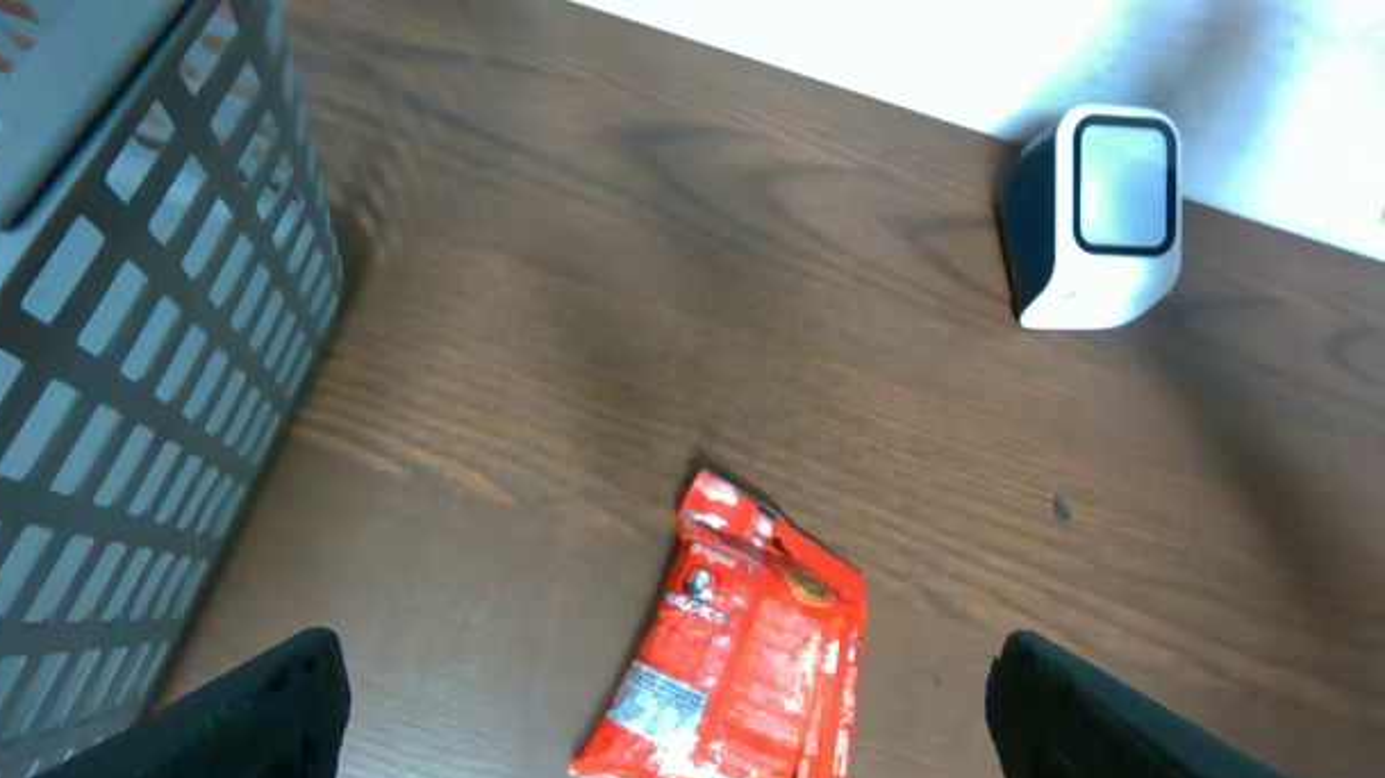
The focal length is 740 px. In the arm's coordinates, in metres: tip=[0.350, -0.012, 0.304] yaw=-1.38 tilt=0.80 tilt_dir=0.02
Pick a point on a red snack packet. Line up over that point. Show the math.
Red snack packet: pixel (719, 740)
Where the gripper would land: (551, 663)
Offset right in the image ≈ 0.083 m
Offset up in the image ≈ -0.034 m
Image right, in the arm's axes = (cos(yaw), sin(yaw)) = (cos(-1.38), sin(-1.38)) = (0.190, -0.982)
Image up, in the arm's axes = (-sin(yaw), cos(yaw)) = (0.982, 0.190)
Move = offset right · image right + offset up · image up = 0.083 · (0.190, -0.982) + (-0.034) · (0.982, 0.190) = (-0.018, -0.088) m
New position = tip + move = (0.350, -0.012) + (-0.018, -0.088) = (0.332, -0.100) m
Length of the move = √((-0.018)² + (-0.088)²) = 0.090 m
Lined up before moving (within 0.02 m)? 0.090 ≥ 0.02, so no
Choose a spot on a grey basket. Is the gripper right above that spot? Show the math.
Grey basket: pixel (139, 271)
Where the gripper would land: (551, 663)
Offset right in the image ≈ -0.132 m
Offset up in the image ≈ 0.105 m
Image right, in the arm's axes = (cos(yaw), sin(yaw)) = (cos(-1.38), sin(-1.38)) = (0.190, -0.982)
Image up, in the arm's axes = (-sin(yaw), cos(yaw)) = (0.982, 0.190)
Move = offset right · image right + offset up · image up = -0.132 · (0.190, -0.982) + 0.105 · (0.982, 0.190) = (0.078, 0.150) m
New position = tip + move = (0.350, -0.012) + (0.078, 0.150) = (0.428, 0.138) m
Length of the move = √(0.078² + 0.150²) = 0.169 m
Lined up (within 0.02 m)? 0.169 ≥ 0.02, so no
